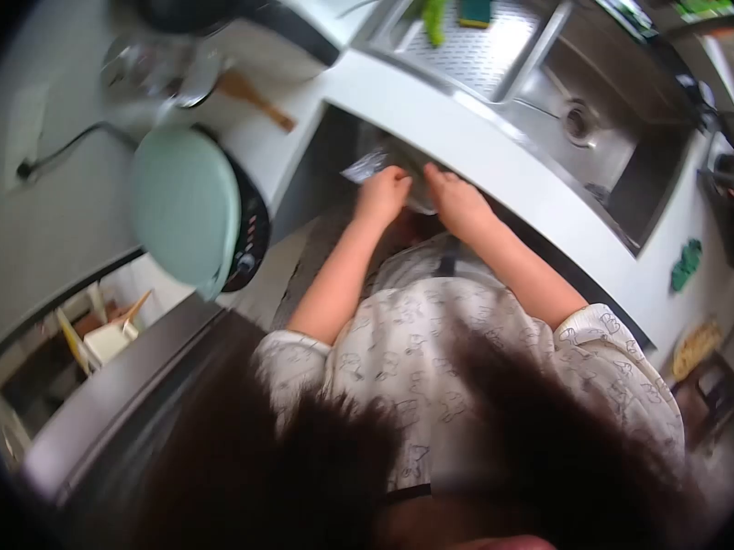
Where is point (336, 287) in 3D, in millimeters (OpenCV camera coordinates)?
(-40, 16, 376)

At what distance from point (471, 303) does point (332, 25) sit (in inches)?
18.53

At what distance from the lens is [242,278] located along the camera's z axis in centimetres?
49.8

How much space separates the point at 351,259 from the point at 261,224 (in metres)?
0.182

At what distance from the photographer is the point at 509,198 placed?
0.404 metres

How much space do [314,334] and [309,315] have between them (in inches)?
1.01

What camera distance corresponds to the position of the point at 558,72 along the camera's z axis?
42.4cm

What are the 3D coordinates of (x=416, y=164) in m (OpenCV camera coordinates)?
(0.089, -0.201, 0.481)

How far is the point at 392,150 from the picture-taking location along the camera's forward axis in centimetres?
47.3

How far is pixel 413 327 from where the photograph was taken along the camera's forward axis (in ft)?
0.918

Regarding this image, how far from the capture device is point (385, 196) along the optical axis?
15.70 inches

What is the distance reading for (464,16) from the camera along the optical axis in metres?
0.347

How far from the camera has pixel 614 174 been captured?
486 millimetres

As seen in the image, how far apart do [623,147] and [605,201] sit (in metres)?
0.198

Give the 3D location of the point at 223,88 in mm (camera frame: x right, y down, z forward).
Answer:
(-282, -347, 398)

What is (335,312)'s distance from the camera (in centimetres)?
37.3

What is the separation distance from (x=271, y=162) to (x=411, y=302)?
0.330 meters

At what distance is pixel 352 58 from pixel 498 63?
28.2 cm
